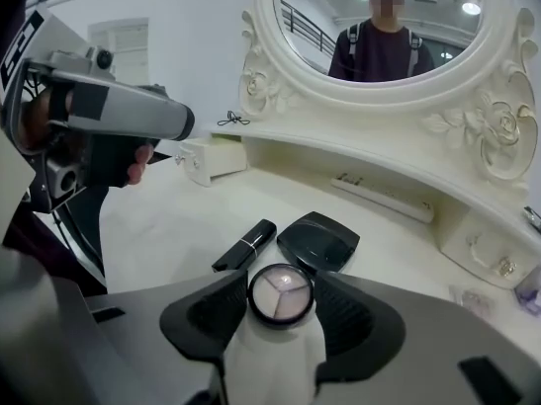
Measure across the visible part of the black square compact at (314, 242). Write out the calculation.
Real span ≈ 6.7 cm
Endpoints: (288, 226), (346, 261)
Apparent span = sqrt((346 - 288)^2 + (261 - 226)^2) = 68 px
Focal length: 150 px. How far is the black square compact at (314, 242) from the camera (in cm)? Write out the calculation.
Distance from the camera = focal length * real span / apparent span = 150 * 6.7 / 68 = 14.8 cm
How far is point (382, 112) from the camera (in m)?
0.200
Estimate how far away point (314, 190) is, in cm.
26.2
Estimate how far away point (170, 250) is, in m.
0.146
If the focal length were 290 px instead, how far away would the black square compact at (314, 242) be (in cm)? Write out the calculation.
Distance from the camera = focal length * real span / apparent span = 290 * 6.7 / 68 = 28.6 cm
